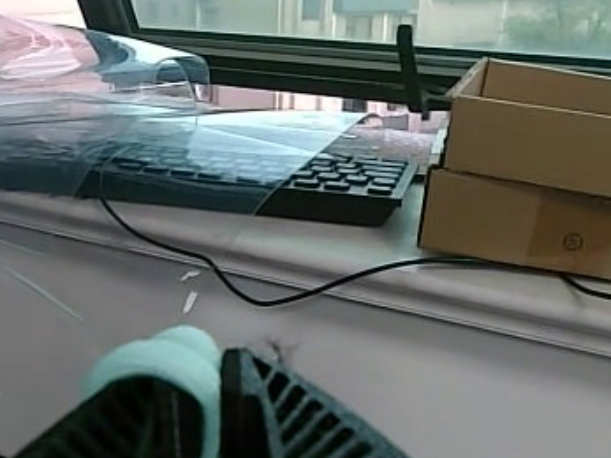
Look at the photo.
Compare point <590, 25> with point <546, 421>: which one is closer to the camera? point <546, 421>
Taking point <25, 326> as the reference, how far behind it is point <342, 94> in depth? approximately 200 millimeters
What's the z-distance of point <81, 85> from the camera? approximately 799 millimeters
